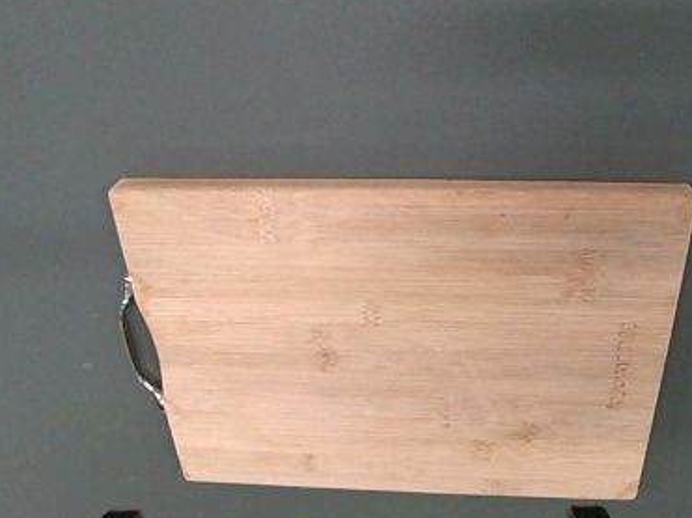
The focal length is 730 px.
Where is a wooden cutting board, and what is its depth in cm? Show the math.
Location: (400, 336)
Endpoints: (151, 334), (668, 342)
Span in the image = √((668 - 151)² + (342 - 334)²) = 517 px
True span ≈ 32.5 cm
Depth = focal length × true span / span in the image = 730 × 32.5 / 517 = 45.9 cm
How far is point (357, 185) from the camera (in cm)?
40.5
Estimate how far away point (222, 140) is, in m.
0.407
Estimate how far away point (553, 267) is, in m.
0.416
